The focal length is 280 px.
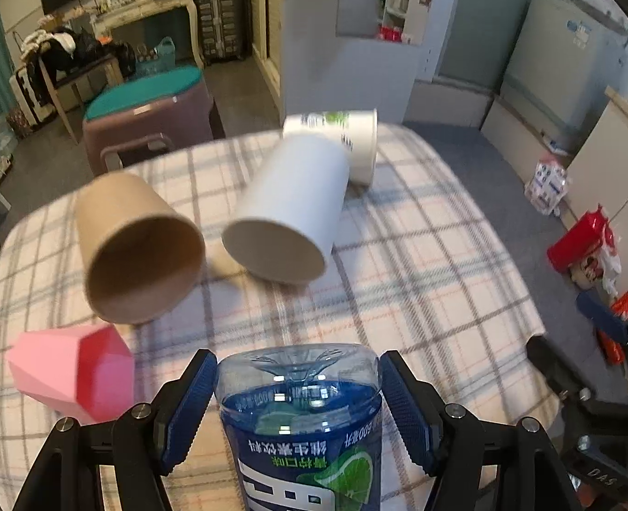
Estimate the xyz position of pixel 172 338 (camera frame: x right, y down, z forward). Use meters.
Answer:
(-0.101, 0.058, 0.178)

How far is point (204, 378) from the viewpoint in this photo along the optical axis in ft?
0.299

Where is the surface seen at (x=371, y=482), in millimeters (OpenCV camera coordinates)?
(23, 82, 78)

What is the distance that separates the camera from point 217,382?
0.326 ft

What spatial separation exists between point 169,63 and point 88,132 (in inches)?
50.53

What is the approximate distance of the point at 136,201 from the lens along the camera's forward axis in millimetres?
145

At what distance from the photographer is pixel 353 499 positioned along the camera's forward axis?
0.070 metres

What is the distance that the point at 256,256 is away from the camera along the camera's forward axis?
18.5cm

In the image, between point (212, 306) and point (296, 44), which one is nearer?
point (212, 306)

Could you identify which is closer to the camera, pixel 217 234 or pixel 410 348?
pixel 410 348

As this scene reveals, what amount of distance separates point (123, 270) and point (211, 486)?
0.177m

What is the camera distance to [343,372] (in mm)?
94

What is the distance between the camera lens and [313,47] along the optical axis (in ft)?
2.889

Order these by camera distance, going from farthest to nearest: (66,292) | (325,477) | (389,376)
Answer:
(66,292) → (389,376) → (325,477)

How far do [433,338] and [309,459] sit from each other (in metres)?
0.151

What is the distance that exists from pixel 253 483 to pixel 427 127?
1.616m

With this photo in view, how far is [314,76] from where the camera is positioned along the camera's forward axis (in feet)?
3.280

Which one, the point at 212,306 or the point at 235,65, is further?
the point at 235,65

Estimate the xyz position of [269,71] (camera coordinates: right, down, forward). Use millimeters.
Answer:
(-235, -1064, 1376)

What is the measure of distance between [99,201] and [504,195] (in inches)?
57.36

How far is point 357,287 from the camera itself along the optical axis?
0.692ft

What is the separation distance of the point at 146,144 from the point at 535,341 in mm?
706

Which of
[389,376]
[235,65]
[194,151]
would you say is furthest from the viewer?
[235,65]
